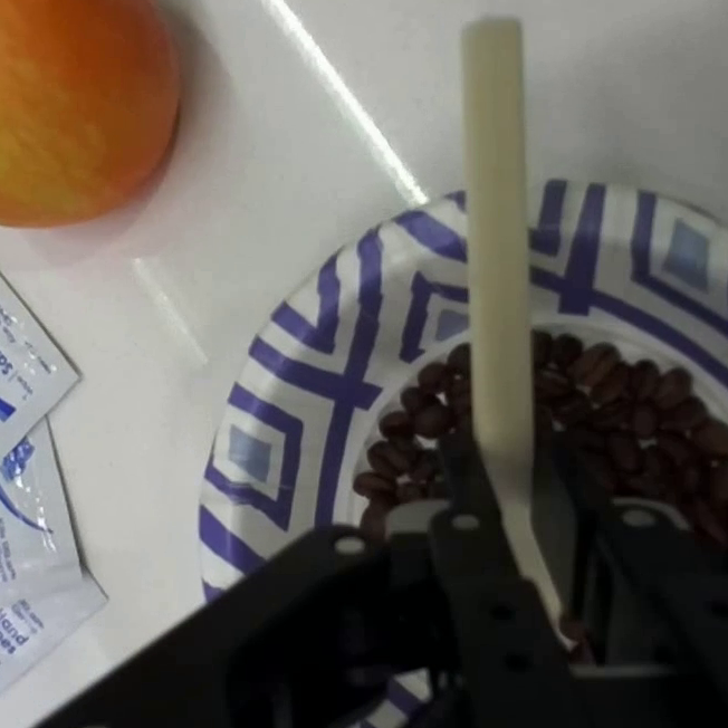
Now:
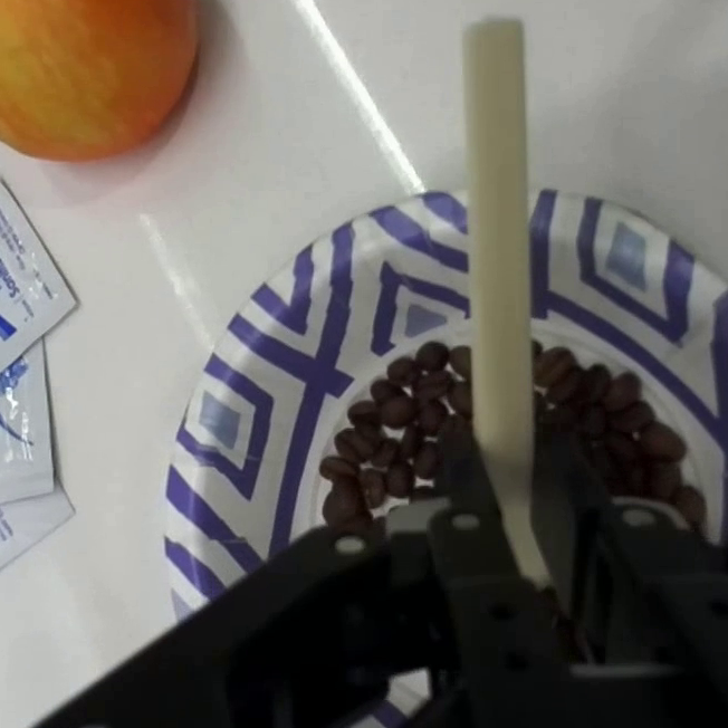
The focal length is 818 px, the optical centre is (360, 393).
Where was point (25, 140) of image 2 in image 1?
[2, 215]
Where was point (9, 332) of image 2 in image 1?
[7, 412]
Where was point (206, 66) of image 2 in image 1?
[188, 102]
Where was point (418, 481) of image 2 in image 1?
hidden
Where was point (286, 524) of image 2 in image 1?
hidden
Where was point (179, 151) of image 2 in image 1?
[170, 200]
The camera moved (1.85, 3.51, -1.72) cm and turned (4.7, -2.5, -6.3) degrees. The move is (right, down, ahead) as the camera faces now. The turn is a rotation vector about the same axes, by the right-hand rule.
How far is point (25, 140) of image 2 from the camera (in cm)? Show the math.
Same point in image 1: (2, 215)
Lens distortion: small
Corrected for the turn = (2, 215) rotated by (-4.7, 2.5, 6.3) degrees = (66, 252)
Shift in y = 252 − 140 = 112 px
Pixels from centre = 252 − 393 = -141 px
Depth = (focal length × move down − pixels from centre × move ahead) ÷ shift = (818 × 3.51 − (-141) × (-1.72)) ÷ 112 = (2871.18 − 242.52) ÷ 112 = 2628.66 ÷ 112 = 23.5 cm
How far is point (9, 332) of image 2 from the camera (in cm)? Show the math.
Same point in image 1: (7, 412)
Lens distortion: small
Corrected for the turn = (7, 412) rotated by (-4.7, 2.5, 6.3) degrees = (44, 442)
Shift in y = 442 − 332 = 110 px
Pixels from centre = 442 − 393 = 49 px
Depth = (focal length × move down − pixels from centre × move ahead) ÷ shift = (818 × 3.51 − 49 × (-1.72)) ÷ 110 = (2871.18 − (-84.28)) ÷ 110 = 2955.46 ÷ 110 = 26.9 cm
